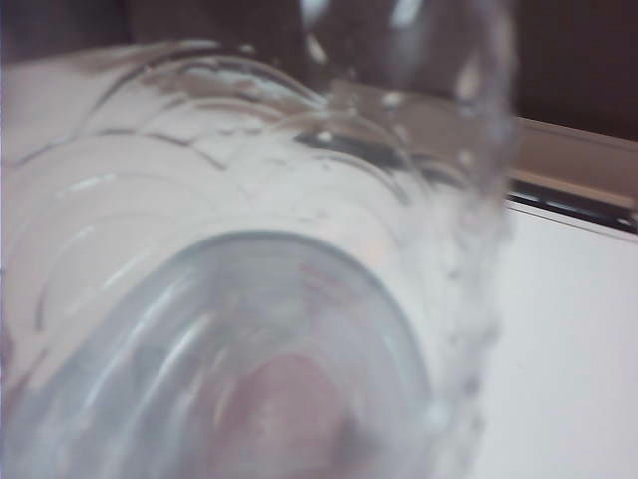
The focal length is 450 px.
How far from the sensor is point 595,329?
0.309 metres

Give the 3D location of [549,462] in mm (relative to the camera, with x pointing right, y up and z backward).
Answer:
(111, -111, -225)

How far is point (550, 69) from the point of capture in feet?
1.585

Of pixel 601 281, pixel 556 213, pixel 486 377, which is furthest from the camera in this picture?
pixel 556 213

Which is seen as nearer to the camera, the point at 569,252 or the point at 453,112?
the point at 569,252

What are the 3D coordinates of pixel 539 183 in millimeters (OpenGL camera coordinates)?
(241, 62, -511)

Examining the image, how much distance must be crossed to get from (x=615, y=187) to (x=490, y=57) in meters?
0.196

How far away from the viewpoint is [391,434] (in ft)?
0.769

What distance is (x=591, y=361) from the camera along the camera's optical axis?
284 mm

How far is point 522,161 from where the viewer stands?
524 millimetres

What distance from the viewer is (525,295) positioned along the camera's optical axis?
337 millimetres

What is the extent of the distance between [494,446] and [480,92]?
0.419 meters

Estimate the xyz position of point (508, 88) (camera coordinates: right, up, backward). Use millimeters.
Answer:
(208, 169, -516)

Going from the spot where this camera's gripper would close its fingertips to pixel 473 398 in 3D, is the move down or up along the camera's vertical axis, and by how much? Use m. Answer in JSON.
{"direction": "down", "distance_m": 0.053}

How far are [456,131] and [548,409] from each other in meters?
0.365

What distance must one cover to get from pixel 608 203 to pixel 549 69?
0.154 metres

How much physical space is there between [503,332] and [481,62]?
34.6 centimetres

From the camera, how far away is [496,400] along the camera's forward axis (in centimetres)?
25.5

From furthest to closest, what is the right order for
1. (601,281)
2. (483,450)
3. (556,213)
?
(556,213) > (601,281) > (483,450)

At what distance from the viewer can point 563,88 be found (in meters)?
0.486

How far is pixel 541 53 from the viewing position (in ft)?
1.575

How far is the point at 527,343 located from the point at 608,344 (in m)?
0.055

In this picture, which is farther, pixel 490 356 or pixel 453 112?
pixel 453 112

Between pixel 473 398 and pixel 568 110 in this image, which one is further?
pixel 568 110

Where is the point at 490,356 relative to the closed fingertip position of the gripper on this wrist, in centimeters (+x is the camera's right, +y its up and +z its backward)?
(11.2, -3.7, -18.7)

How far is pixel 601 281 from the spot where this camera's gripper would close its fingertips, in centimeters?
34.7
